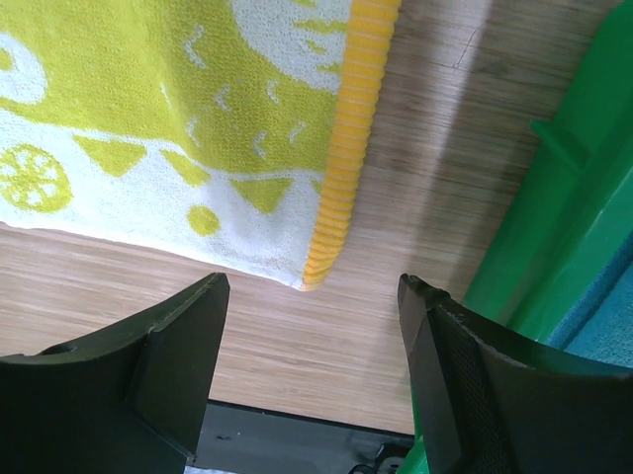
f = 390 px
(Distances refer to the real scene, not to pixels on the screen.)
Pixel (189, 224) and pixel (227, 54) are 3.1 inches apart.
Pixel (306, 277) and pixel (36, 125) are 5.0 inches apart.
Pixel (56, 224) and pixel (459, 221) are 7.2 inches apart.
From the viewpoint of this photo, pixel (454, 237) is 6.6 inches away.
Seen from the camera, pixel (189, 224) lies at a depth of 6.9 inches.
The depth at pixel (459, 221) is 6.4 inches.
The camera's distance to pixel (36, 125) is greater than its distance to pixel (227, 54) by 1.0 inches.
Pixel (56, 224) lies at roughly 7.2 inches from the camera.
